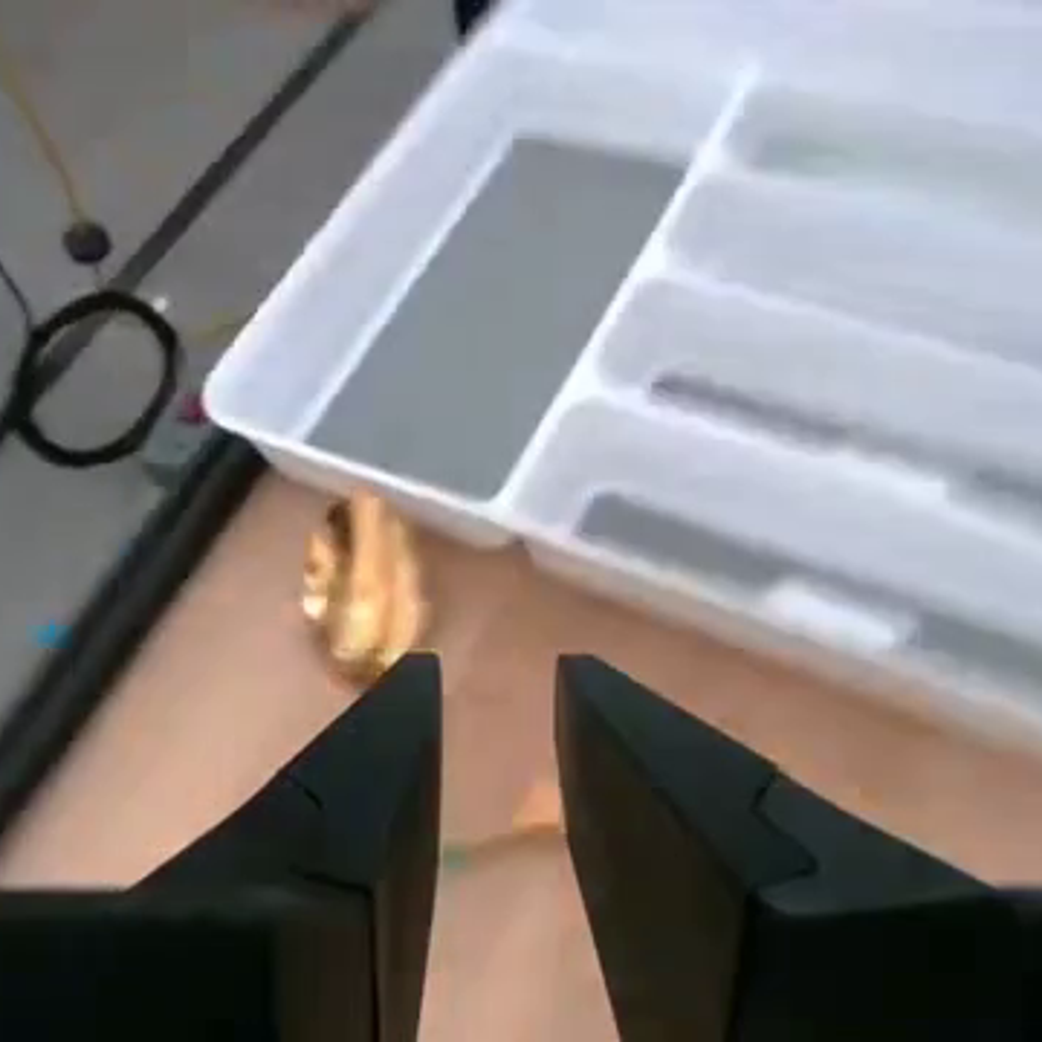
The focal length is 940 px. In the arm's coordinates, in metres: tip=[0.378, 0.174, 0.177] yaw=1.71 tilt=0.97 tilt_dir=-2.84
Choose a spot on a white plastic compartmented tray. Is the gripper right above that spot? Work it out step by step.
White plastic compartmented tray: pixel (730, 328)
Going straight down, the gripper lands at: (620, 968)
Error right in the image ≈ 0.062 m
Error up in the image ≈ 0.190 m
Image right, in the arm's axes = (cos(yaw), sin(yaw)) = (cos(1.71), sin(1.71)) = (-0.139, 0.990)
Image up, in the arm's axes = (-sin(yaw), cos(yaw)) = (-0.990, -0.139)
Move = error right × image right + error up × image up = 0.062 × (-0.139, 0.990) + 0.190 × (-0.990, -0.139) = (-0.197, 0.035) m
Target = tip + move = (0.378, 0.174) + (-0.197, 0.035) = (0.181, 0.209) m
Distance to move = √((-0.197)² + 0.035²) = 0.200 m
Lined up (within 0.02 m)? 0.200 ≥ 0.02, so no
